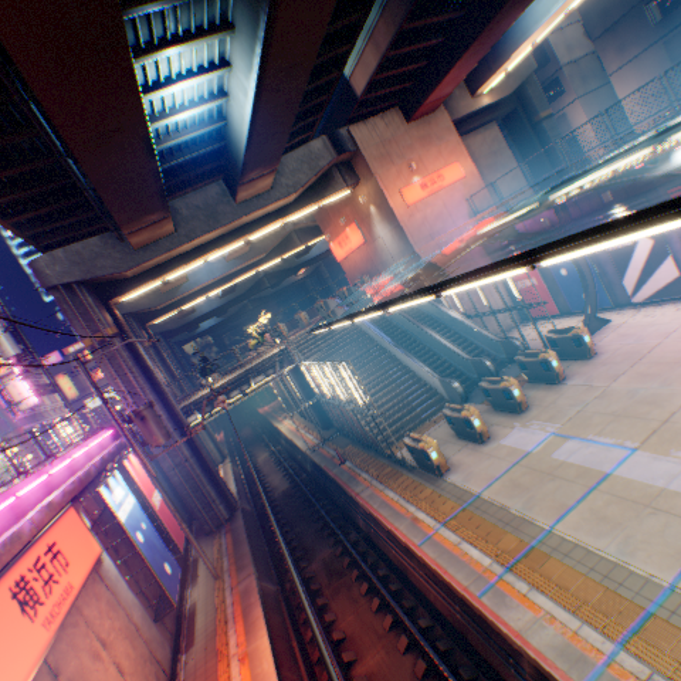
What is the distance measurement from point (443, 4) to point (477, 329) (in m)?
14.8

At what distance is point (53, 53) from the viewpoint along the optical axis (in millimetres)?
8847

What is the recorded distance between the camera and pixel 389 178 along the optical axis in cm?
2583

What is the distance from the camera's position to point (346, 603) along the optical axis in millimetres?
14375

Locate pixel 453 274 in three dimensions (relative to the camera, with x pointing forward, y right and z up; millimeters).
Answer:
(26640, 6807, 3977)

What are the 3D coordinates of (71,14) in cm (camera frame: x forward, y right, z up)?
(823, -475, 580)

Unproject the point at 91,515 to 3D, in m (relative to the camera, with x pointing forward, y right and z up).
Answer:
(14.32, -7.44, -5.25)

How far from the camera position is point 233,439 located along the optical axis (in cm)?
5311

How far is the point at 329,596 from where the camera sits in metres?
15.2

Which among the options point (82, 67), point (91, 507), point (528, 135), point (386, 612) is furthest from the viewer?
point (528, 135)

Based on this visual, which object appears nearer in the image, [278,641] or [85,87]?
[85,87]

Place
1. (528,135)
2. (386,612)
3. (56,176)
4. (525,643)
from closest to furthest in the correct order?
(525,643) → (386,612) → (56,176) → (528,135)

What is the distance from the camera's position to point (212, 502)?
23062mm

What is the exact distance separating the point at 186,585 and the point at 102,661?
336 inches

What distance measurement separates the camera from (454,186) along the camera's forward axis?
2697 cm

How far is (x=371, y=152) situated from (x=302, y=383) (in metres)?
14.5

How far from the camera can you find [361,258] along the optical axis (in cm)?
3335

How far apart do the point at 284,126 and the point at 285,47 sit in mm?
5154

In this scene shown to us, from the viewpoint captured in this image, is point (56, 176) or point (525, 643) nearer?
point (525, 643)

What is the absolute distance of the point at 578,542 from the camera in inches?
384

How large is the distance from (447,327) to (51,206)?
1961 centimetres

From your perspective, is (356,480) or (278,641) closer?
(278,641)

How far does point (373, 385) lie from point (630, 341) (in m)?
11.9
